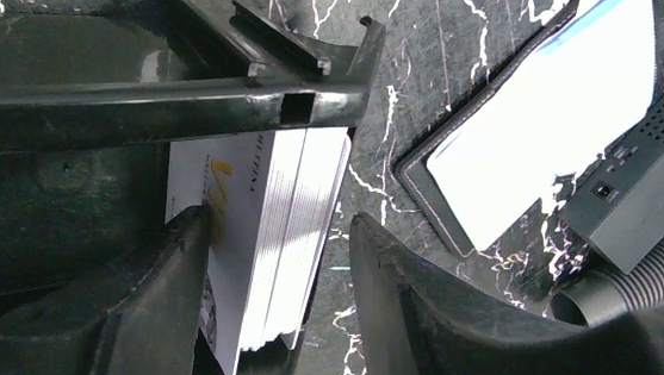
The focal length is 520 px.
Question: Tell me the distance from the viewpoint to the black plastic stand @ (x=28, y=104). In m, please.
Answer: Approx. 0.072 metres

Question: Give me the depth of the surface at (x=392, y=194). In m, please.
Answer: Approx. 0.255 metres

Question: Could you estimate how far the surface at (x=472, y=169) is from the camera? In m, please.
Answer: Approx. 0.258 metres

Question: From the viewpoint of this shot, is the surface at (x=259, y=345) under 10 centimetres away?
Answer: No

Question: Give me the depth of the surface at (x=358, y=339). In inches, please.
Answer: Approx. 12.4 inches

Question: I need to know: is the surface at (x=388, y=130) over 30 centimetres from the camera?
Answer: No

